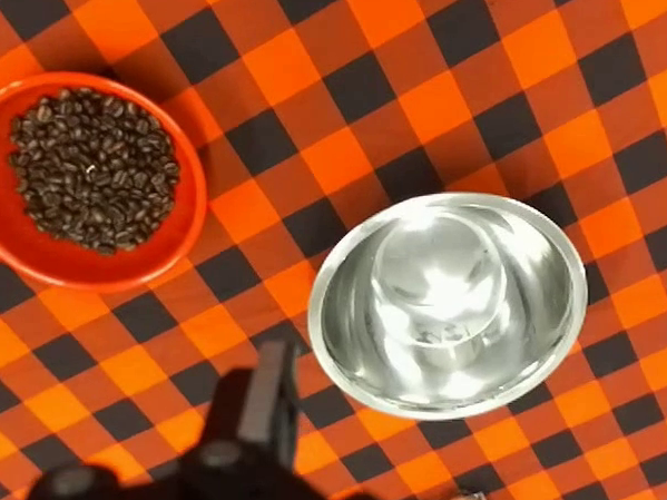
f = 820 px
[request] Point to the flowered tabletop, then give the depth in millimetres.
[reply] I can't find the flowered tabletop in this picture.
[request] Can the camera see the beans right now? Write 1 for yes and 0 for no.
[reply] 1
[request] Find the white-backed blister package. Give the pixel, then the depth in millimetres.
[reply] This photo doesn't show any white-backed blister package.
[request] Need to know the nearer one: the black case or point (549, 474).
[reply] I don't see the black case anywhere in the frame.
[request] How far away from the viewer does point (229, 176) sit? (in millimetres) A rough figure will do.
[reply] Approximately 604mm.
